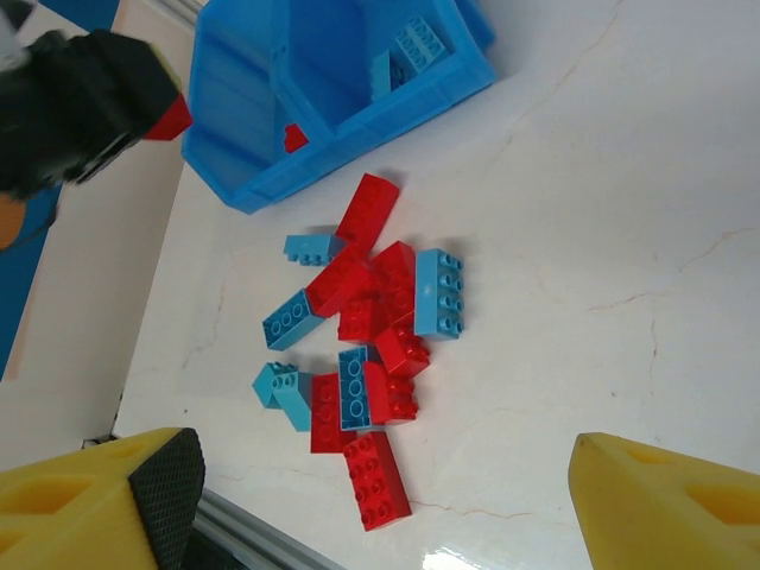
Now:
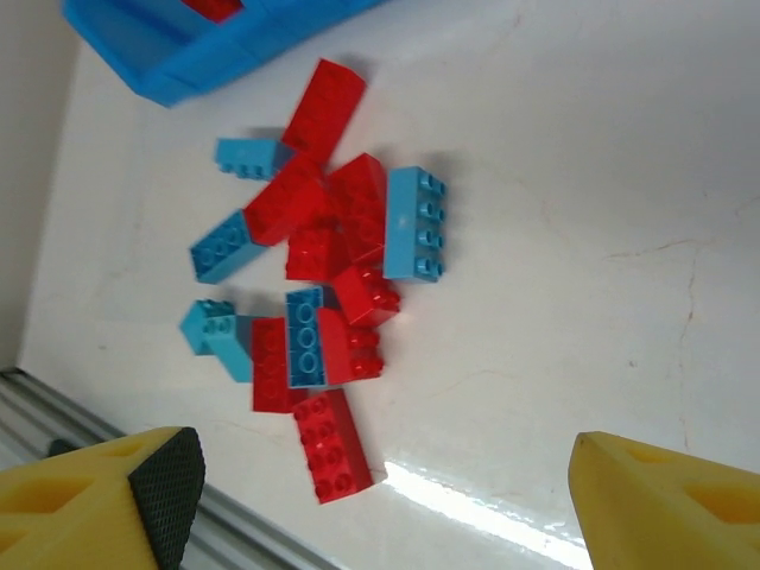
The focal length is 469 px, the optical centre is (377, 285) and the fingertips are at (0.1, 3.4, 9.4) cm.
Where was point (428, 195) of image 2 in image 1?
[446, 269]
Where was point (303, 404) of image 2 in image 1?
[352, 444]
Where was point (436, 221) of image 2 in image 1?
[454, 289]
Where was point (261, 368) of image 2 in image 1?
[318, 416]
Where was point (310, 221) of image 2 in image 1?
[358, 295]
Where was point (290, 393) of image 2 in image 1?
[341, 435]
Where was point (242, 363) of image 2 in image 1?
[303, 413]
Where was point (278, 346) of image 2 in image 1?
[332, 396]
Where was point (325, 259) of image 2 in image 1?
[369, 323]
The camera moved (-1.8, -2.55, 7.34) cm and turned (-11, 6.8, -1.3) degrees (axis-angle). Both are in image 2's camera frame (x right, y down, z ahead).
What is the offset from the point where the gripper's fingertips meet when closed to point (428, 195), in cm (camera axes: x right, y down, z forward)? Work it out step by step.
Same point in image 1: (446, 269)
Lens distortion: small
Without the rotation = (446, 269) rotated by (11, -6.8, 1.3) degrees = (392, 179)
Parallax in x = 392 − 428 = -36 px
Pixels from centre = 392 − 377 = 15 px
Depth = (focal length × move right − pixels from centre × move ahead) ÷ parallax = (469 × (-1.8) − 15 × 7.34) ÷ (-36) = (-844.2 − 110.1) ÷ (-36) = -954.3 ÷ (-36) = 26.5 cm
Right of the camera = (x − centre x) × depth ÷ focal length = (428 − 377) × 26.5 ÷ 469 = 2.9 cm
Down from the camera = (y − centre y) × depth ÷ focal length = (195 − 285) × 26.5 ÷ 469 = -5.1 cm
From the fingertips = (right, down, depth) − fingertips = (2.9, -5.1, 26.5) − (0.1, 3.4, 9.4) = (2.8, -8.5, 17.1) cm
Is that point where the fingertips would close? no
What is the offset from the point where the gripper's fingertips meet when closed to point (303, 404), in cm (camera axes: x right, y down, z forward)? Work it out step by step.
Same point in image 1: (352, 444)
Lens distortion: small
Without the rotation = (352, 444) rotated by (11, -6.8, 1.3) degrees = (295, 349)
Parallax in y = 349 − 404 = -55 px
Pixels from centre = 349 − 285 = 64 px
Depth = (focal length × move down − pixels from centre × move ahead) ÷ parallax = (469 × (-2.55) − 64 × 7.34) ÷ (-55) = (-1195.95 − 469.76) ÷ (-55) = -1665.71 ÷ (-55) = 30.3 cm
Right of the camera = (x − centre x) × depth ÷ focal length = (303 − 377) × 30.3 ÷ 469 = -4.8 cm
Down from the camera = (y − centre y) × depth ÷ focal length = (404 − 285) × 30.3 ÷ 469 = 7.7 cm
From the fingertips = (right, down, depth) − fingertips = (-4.8, 7.7, 30.3) − (0.1, 3.4, 9.4) = (-4.9, 4.3, 20.9) cm
Is that point where the fingertips would close? no
